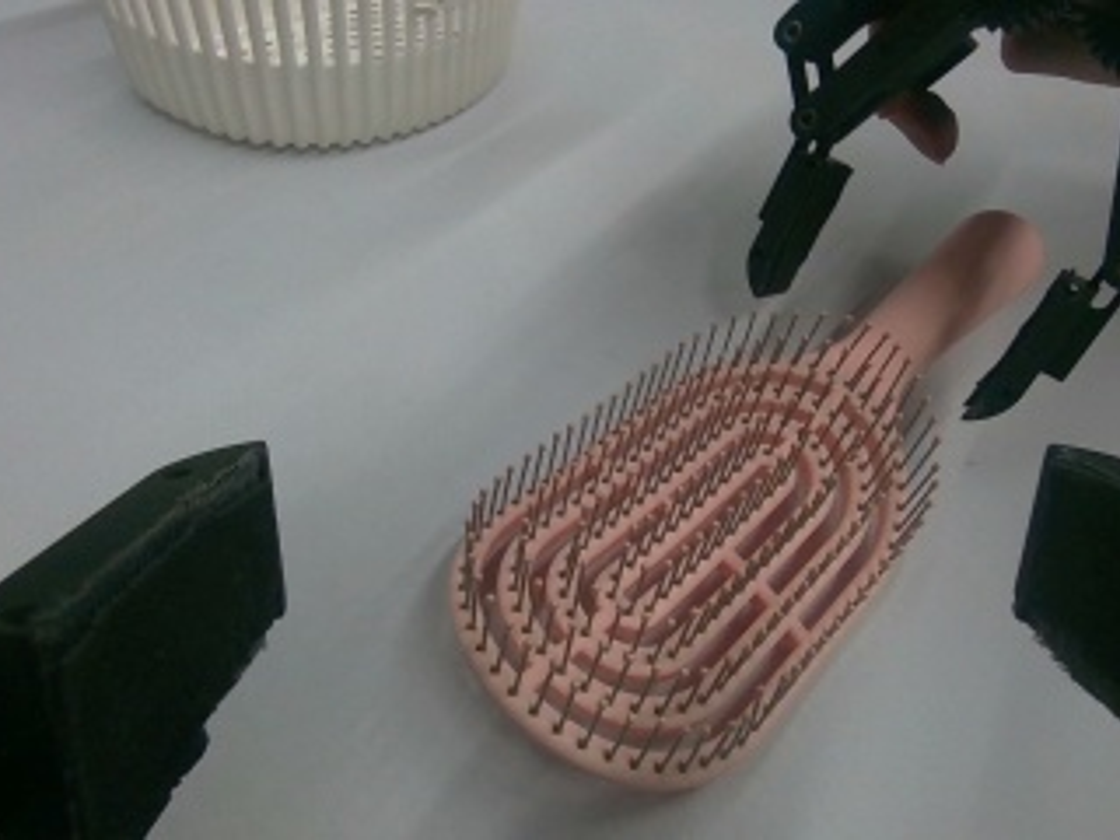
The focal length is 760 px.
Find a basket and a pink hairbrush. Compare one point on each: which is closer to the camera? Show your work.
Basket: pixel (309, 75), depth ≈ 23.3 cm
Pink hairbrush: pixel (687, 540), depth ≈ 16.7 cm
Comparison: 16.7 < 23.3
Closer: pink hairbrush
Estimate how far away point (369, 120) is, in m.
0.254
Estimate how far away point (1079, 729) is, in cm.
16.5
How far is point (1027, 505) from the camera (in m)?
0.205
